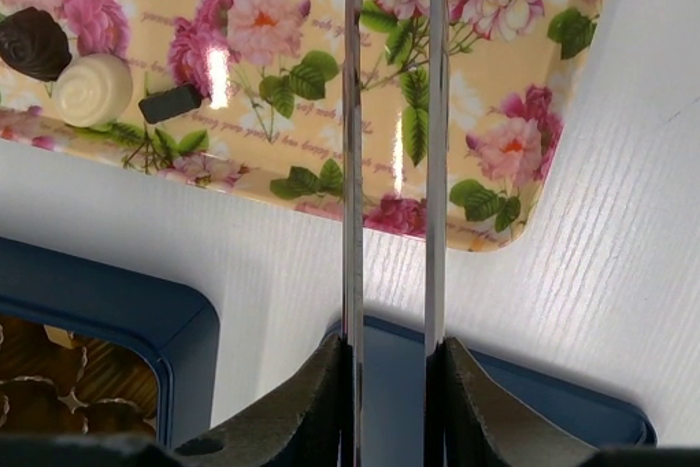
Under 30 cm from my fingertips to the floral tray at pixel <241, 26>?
yes

